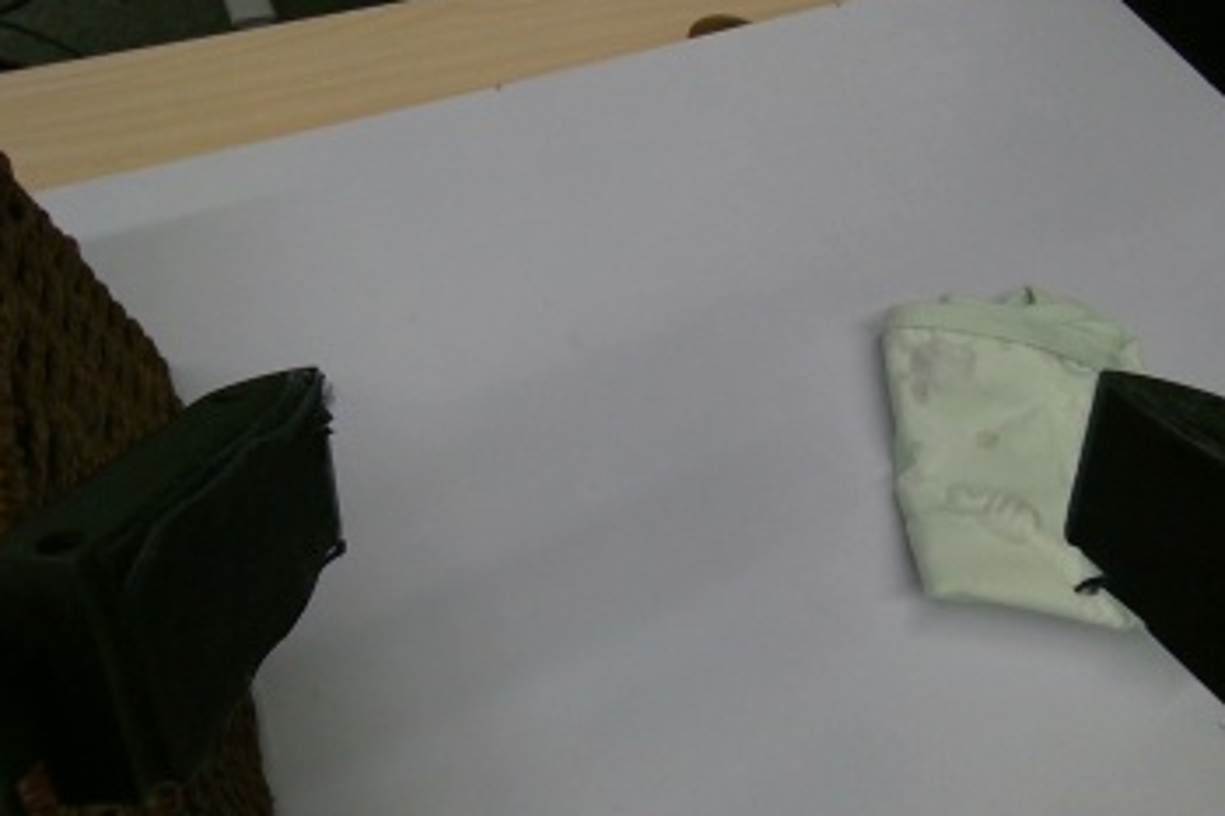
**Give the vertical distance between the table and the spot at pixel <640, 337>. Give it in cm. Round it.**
About 0 cm.

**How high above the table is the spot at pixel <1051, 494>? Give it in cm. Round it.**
About 2 cm.

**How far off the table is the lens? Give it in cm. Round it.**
About 26 cm.

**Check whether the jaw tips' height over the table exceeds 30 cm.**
No.

